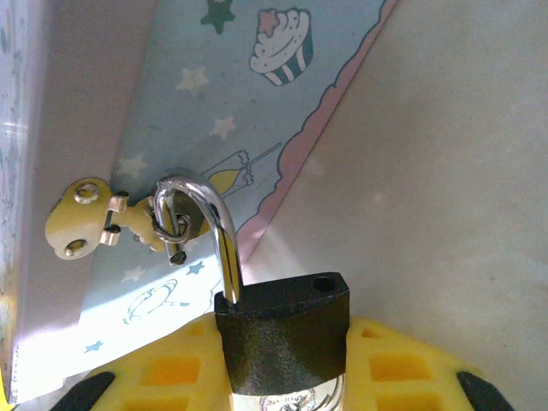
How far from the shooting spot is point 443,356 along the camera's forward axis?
69 millimetres

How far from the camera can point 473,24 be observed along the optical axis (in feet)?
0.245

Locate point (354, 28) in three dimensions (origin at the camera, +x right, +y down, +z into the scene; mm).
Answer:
(20, -46, 86)

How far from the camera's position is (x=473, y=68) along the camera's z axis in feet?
0.246

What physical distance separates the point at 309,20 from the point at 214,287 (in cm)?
10.0

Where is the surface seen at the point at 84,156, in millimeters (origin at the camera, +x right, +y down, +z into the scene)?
(-39, -11, 69)

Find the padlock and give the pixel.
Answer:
(282, 329)

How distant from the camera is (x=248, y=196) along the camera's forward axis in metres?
0.109

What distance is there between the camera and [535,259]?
2.70 inches

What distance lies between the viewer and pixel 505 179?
72mm

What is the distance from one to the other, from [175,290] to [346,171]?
74mm

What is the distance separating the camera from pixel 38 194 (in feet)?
0.226

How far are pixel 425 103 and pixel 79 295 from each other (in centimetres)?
10.9

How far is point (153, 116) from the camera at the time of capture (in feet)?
0.240

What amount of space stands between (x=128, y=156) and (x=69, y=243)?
0.088 feet

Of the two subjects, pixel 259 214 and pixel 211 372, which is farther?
pixel 259 214

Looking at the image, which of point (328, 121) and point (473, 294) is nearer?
point (473, 294)

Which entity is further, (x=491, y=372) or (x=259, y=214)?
(x=259, y=214)
